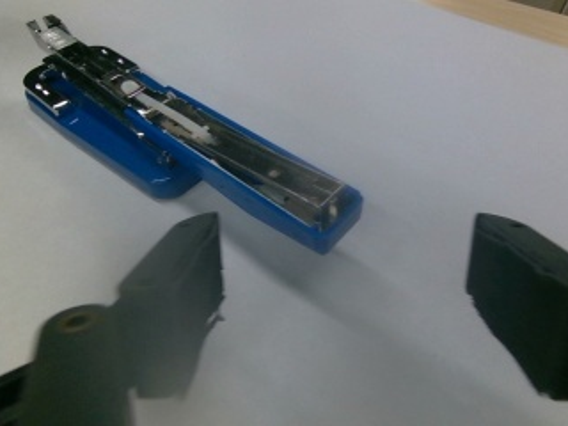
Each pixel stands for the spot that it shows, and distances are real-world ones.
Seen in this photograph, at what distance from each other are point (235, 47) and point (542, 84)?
0.198 m

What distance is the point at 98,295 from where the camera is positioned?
0.508 ft

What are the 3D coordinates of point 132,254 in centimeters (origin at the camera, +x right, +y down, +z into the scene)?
(-6.3, 1.7, 16.6)

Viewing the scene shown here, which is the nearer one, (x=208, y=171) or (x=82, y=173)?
(x=208, y=171)

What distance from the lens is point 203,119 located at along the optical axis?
0.550ft

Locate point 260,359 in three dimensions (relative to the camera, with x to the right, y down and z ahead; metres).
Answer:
(-0.008, 0.051, 0.135)

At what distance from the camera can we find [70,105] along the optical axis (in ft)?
0.691

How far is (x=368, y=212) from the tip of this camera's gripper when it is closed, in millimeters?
64

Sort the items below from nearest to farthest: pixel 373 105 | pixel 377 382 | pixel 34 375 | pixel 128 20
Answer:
1. pixel 34 375
2. pixel 377 382
3. pixel 373 105
4. pixel 128 20

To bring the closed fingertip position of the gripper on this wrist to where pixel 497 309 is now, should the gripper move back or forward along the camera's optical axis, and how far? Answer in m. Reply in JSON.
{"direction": "back", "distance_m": 0.029}

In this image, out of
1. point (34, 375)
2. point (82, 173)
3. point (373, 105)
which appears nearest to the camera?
point (34, 375)

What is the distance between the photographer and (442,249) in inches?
6.17

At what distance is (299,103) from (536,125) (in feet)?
0.433

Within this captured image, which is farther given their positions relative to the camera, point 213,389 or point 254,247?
point 254,247

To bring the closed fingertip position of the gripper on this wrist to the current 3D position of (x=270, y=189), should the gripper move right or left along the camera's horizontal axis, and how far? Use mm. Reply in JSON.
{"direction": "left", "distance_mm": 21}

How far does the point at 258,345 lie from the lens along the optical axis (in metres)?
0.138

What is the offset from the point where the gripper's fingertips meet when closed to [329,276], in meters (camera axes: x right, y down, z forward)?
(0.002, 0.017, 0.042)

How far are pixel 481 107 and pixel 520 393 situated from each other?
0.155m

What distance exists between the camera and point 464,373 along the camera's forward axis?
12.6 centimetres

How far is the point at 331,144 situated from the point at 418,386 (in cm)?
12.2

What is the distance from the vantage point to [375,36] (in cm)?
26.6

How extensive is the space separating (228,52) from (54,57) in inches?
3.98

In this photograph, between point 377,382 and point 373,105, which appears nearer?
point 377,382

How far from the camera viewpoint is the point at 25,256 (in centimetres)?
16.9

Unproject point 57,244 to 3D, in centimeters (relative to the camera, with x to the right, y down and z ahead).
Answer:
(-9.7, 1.3, 17.2)

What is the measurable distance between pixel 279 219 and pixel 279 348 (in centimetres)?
4.6

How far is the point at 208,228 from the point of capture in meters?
0.092
